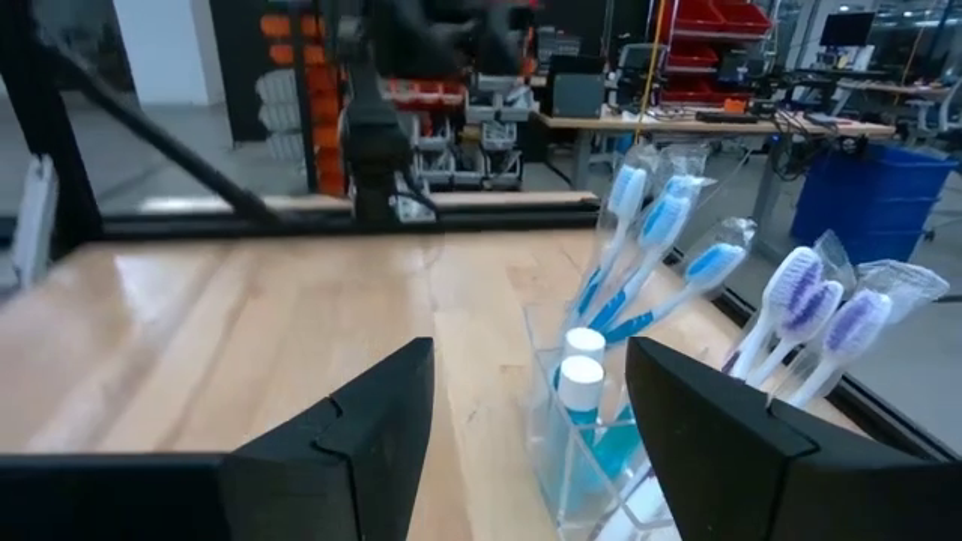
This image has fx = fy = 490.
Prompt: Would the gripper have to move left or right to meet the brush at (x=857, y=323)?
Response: right

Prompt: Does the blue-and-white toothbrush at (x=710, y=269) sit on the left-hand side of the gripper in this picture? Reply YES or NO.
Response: NO

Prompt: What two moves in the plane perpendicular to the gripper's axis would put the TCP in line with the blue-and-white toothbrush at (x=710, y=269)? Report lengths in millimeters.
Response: right by 110; down by 33

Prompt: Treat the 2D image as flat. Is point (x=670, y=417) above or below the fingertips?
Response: below

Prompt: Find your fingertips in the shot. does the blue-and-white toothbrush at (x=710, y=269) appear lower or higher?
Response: higher

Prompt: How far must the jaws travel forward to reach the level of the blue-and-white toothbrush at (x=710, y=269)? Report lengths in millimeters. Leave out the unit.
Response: 146

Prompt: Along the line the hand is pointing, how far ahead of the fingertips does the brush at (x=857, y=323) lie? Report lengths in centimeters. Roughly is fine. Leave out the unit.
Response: 7

